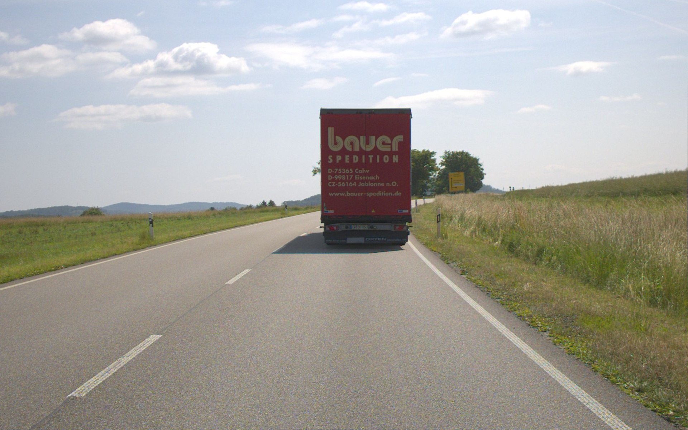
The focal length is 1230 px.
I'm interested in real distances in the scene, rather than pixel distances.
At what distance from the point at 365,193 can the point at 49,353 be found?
2178cm

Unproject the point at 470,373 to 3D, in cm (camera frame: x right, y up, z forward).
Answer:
(111, -141, 1064)

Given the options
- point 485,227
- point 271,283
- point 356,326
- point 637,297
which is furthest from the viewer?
point 485,227

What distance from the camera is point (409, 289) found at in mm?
20114

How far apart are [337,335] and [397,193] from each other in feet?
66.3

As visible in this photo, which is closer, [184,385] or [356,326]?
[184,385]

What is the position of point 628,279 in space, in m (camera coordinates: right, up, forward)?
(4.48, -1.07, 19.17)

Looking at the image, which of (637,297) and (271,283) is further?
(271,283)

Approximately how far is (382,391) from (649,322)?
5984 mm

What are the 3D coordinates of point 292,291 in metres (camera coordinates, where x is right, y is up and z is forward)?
(-0.79, -1.29, 19.66)

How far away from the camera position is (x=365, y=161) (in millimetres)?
33628

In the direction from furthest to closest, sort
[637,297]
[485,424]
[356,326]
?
[637,297], [356,326], [485,424]

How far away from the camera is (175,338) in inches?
519

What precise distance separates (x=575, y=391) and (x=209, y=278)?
45.0 ft

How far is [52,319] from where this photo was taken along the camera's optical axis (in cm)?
1562

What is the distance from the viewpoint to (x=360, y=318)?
15447 millimetres

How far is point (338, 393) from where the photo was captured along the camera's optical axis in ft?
31.4

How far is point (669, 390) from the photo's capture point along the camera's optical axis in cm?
986

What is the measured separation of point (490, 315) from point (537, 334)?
2080 mm

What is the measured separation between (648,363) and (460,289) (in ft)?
30.2

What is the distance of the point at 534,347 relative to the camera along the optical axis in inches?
494

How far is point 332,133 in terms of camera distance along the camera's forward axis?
33775 mm

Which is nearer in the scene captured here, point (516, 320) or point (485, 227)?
point (516, 320)
